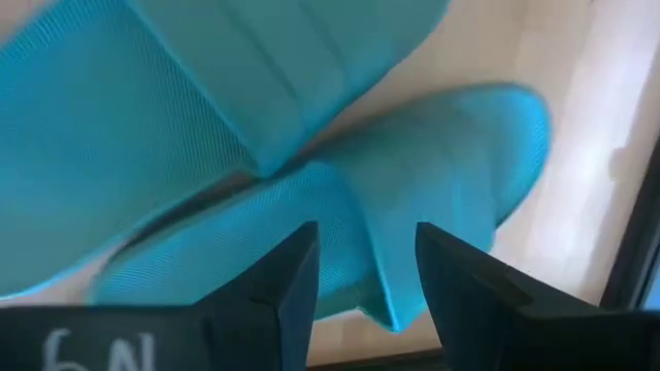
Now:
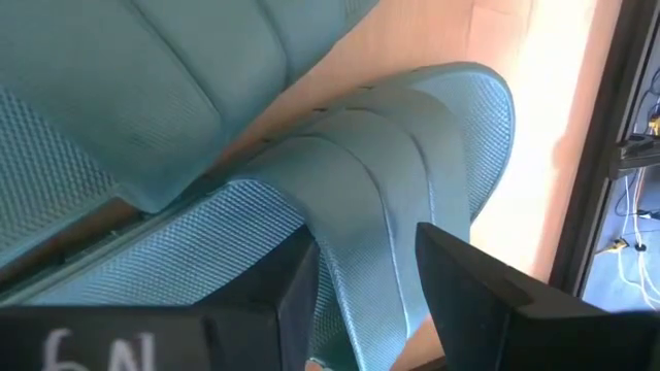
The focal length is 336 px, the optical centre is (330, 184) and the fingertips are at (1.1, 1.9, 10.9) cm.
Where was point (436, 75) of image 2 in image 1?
[476, 95]
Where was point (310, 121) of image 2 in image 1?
[372, 123]
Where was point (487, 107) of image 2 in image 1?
[522, 125]
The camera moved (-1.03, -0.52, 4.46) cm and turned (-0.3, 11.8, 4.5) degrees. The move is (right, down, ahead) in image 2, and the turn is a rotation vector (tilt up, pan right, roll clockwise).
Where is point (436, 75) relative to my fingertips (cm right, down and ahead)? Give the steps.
In image 1: (476, 95)
Lens distortion: small
Corrected for the turn = (476, 95) rotated by (0.3, -11.8, -4.5) degrees = (393, 91)
Parallax in x = 393 - 436 = -43 px
Pixels from centre = 393 - 330 = 63 px
Depth = (focal length * move right - pixels from centre * move ahead) / parallax = (336 * (-1.03) - 63 * 4.46) / (-43) = (-346.08 - 280.98) / (-43) = -627.06 / (-43) = 14.6 cm
Right of the camera = (x - centre x) * depth / focal length = (436 - 330) * 14.6 / 336 = 4.6 cm
Down from the camera = (y - centre y) * depth / focal length = (75 - 184) * 14.6 / 336 = -4.7 cm
From the fingertips = (right, down, depth) - fingertips = (4.6, -4.7, 14.6) - (1.1, 1.9, 10.9) = (3.5, -6.6, 3.7) cm
Would closing now pinch that exact spot? no
